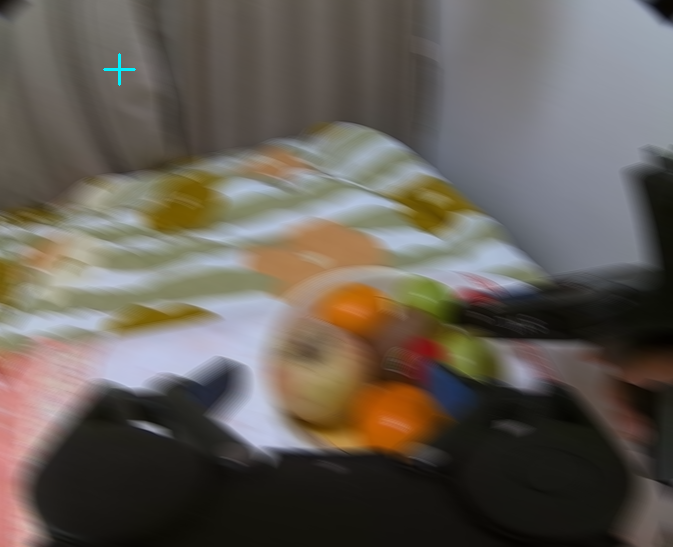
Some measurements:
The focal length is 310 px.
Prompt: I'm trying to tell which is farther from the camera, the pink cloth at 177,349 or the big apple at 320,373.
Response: pink cloth

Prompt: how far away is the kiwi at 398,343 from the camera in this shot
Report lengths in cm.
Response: 21.9

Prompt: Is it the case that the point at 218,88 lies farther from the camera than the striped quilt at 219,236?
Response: Yes

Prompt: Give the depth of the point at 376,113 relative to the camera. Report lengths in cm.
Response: 115.0

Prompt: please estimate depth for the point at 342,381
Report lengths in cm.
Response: 18.7

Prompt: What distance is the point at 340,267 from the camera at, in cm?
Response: 60.5

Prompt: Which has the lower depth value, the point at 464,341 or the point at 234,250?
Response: point at 464,341

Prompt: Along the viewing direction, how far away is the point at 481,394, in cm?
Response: 8.7

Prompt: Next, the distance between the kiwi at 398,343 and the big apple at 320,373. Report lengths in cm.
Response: 6.4

